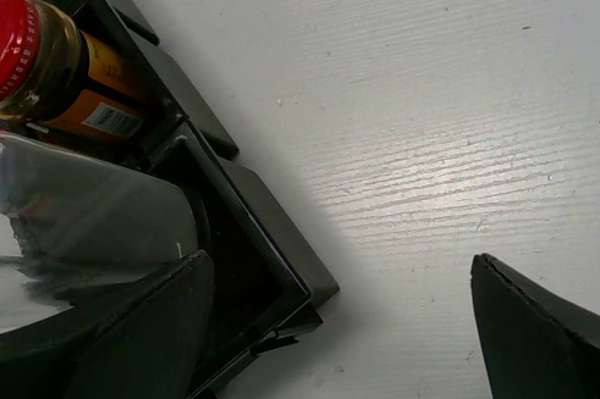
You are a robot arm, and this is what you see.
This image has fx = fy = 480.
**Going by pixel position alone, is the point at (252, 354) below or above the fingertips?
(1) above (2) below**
2

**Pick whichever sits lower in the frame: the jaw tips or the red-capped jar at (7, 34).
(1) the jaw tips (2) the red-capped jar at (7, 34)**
1

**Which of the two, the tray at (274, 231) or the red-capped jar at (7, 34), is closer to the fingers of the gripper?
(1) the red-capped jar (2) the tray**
2

